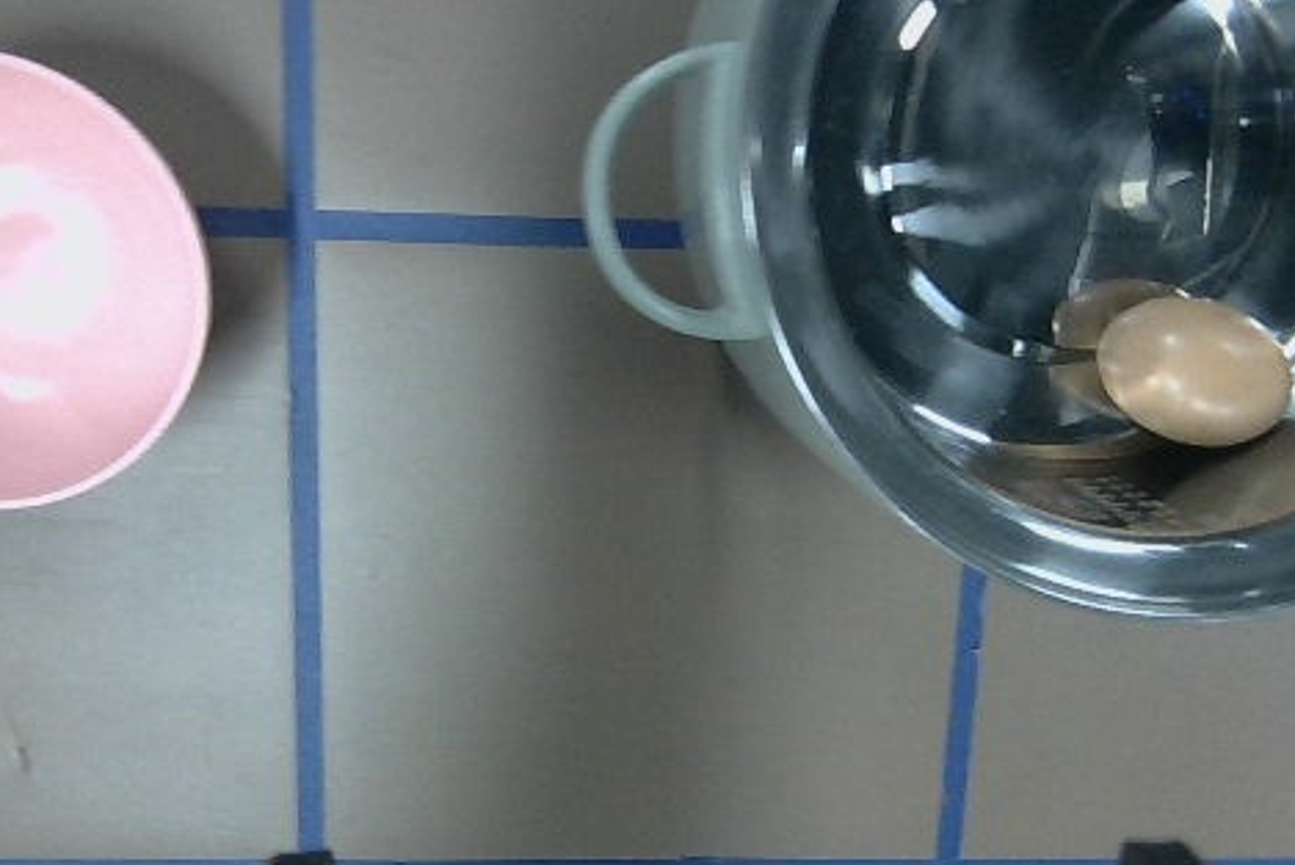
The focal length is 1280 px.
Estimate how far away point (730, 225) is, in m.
0.311
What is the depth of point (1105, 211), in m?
0.412
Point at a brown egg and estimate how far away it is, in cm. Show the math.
Position in the image: (1196, 371)
Opposite edges: (1107, 327), (1282, 415)
Span in pixels = sqrt((1282 - 1107)^2 + (415 - 327)^2) = 196 px
Physical span ≈ 5.6 cm
Distance = focal length * physical span / span in pixels = 1280 * 5.6 / 196 = 36.6 cm
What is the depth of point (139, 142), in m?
0.364
